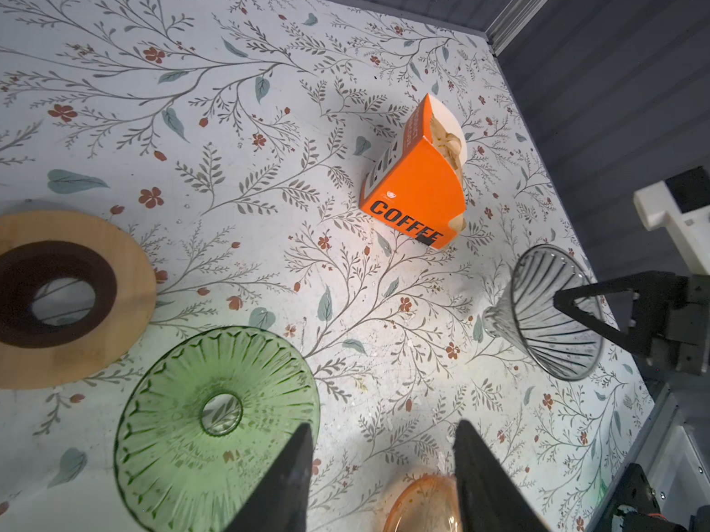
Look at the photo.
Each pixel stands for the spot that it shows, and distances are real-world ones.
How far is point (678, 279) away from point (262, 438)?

34.0 cm.

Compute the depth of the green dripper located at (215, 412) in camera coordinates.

23.5 cm.

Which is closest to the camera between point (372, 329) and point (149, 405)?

Point (149, 405).

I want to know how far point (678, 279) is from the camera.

21.5 cm.

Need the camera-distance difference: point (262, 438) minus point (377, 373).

-5.2 cm.

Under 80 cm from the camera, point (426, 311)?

Yes.

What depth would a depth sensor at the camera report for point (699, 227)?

21.6 cm.

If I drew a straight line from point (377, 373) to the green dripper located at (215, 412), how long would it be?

13.7 cm.

